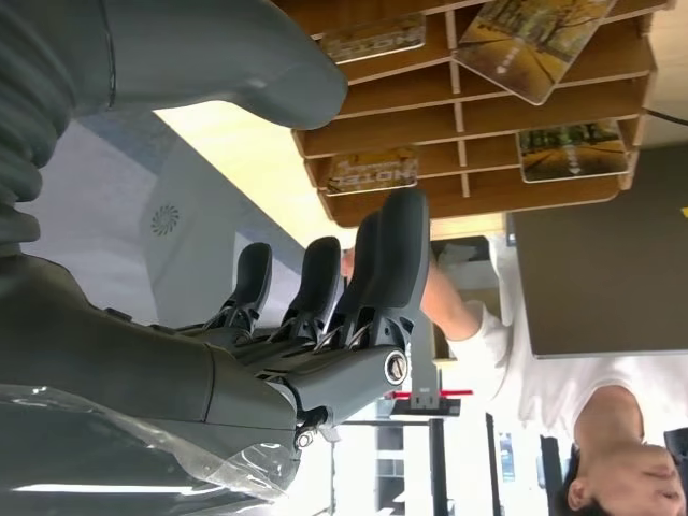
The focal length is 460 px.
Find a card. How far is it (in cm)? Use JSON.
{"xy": [568, 151], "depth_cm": 25.6}
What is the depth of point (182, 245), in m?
1.246
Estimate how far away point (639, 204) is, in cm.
42.9
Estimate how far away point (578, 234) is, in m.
0.424
